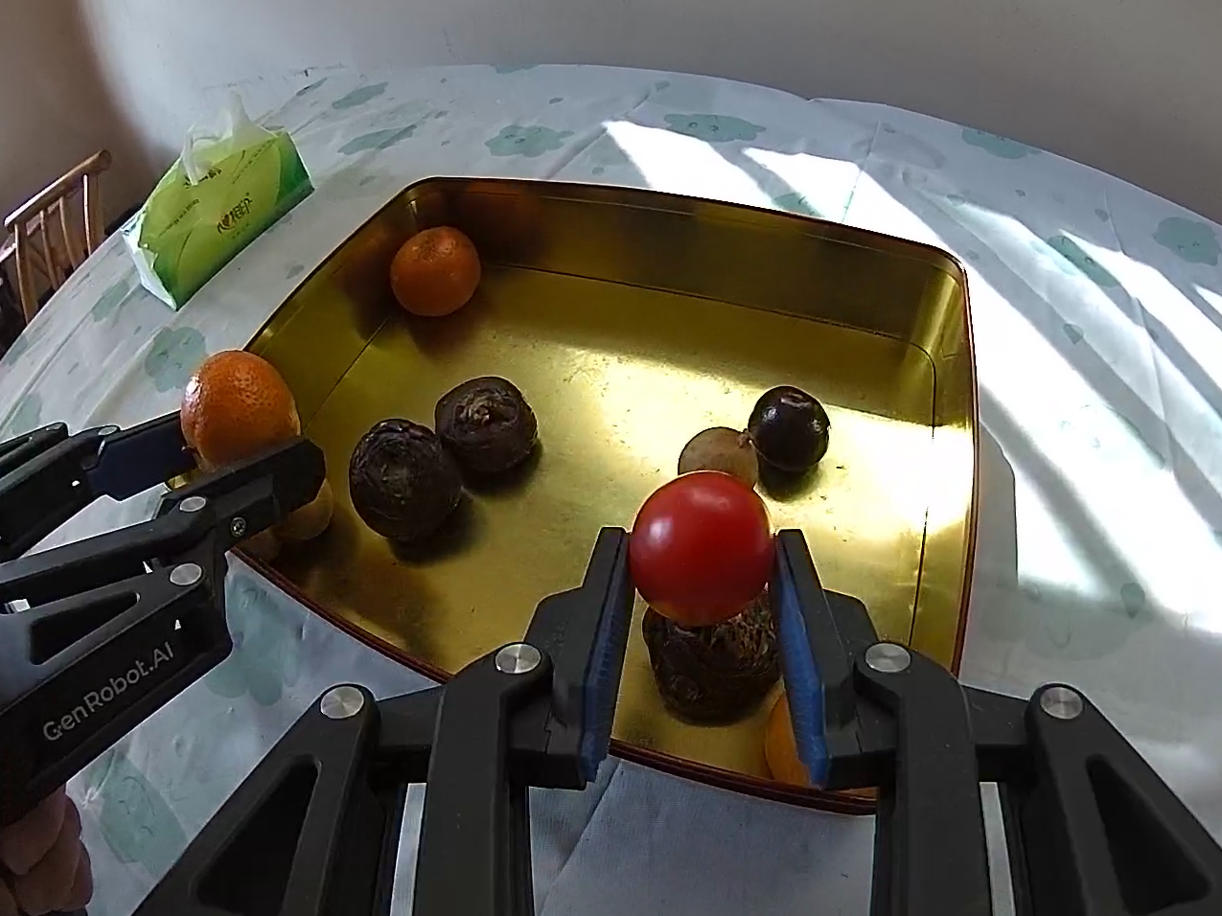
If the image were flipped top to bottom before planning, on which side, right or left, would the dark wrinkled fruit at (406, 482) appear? left
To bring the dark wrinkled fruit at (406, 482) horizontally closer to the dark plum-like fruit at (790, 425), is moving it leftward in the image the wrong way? yes
